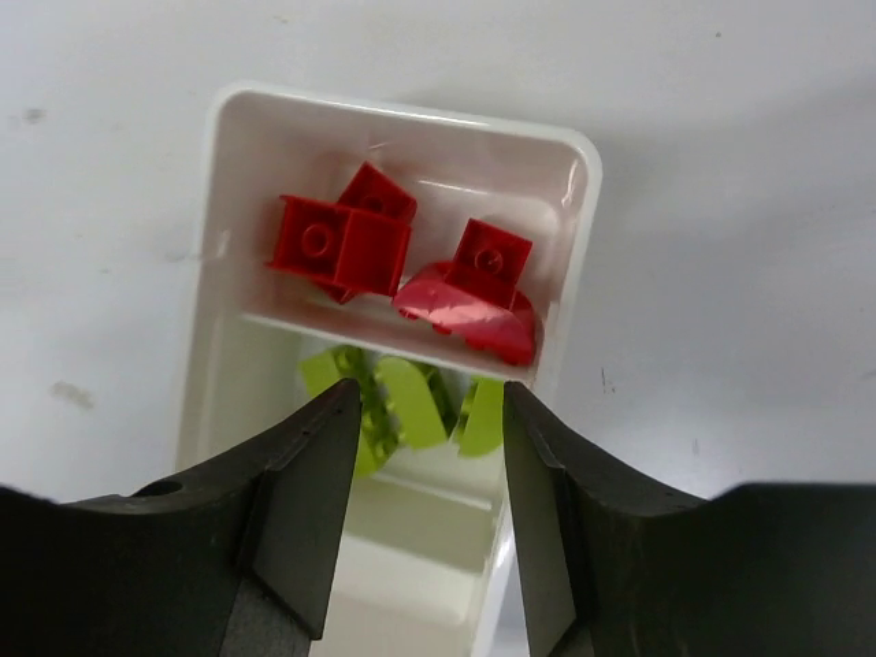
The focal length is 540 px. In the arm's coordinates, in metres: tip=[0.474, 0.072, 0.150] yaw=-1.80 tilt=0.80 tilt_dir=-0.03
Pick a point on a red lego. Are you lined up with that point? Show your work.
Red lego: at (467, 294)
Spot straight below the gripper: (472, 355)
Gap right in the image ~ -0.004 m
Gap up in the image ~ 0.024 m
Image right, in the arm's axes = (cos(yaw), sin(yaw)) = (cos(-1.80), sin(-1.80)) = (-0.227, -0.974)
Image up, in the arm's axes = (-sin(yaw), cos(yaw)) = (0.974, -0.227)
Move = gap right * image right + gap up * image up = -0.004 * (-0.227, -0.974) + 0.024 * (0.974, -0.227) = (0.024, -0.002) m
Target = tip + move = (0.474, 0.072) + (0.024, -0.002) = (0.498, 0.070) m
Distance to move = sqrt(0.024**2 + (-0.002)**2) = 0.024 m
Lined up (within 0.02 m)? 0.024 >= 0.02, so no
